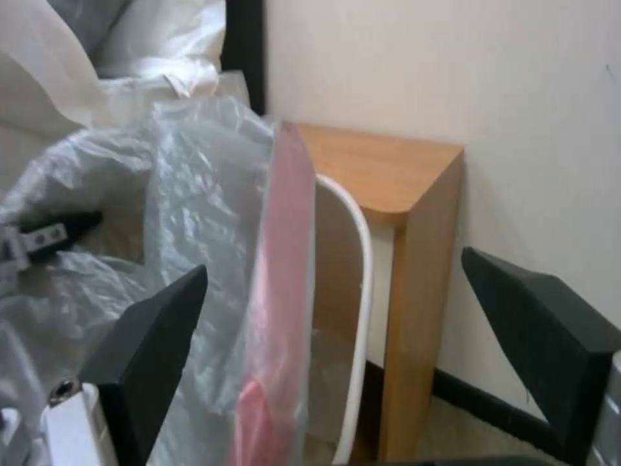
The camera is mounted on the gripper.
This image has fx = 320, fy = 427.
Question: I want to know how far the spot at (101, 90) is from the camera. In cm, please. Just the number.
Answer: 43.3

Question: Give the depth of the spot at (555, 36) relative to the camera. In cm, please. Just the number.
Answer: 46.7

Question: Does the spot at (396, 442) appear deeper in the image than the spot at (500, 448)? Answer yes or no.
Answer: no

